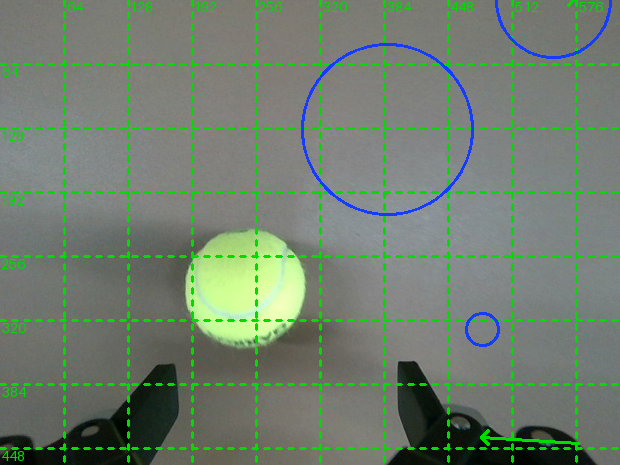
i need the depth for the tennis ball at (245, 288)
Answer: 18.7 cm
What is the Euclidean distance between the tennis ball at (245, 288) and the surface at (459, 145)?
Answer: 17.3 cm
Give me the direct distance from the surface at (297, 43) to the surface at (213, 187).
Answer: 11.4 cm
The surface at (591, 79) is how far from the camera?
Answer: 25.6 cm
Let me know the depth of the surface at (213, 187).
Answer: 25.2 cm
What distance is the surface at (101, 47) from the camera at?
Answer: 25.4 cm
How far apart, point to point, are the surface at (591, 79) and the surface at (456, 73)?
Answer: 9.3 cm
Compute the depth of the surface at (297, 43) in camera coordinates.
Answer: 25.5 cm
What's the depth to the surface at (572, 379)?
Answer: 25.1 cm
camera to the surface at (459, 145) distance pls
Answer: 25.4 cm
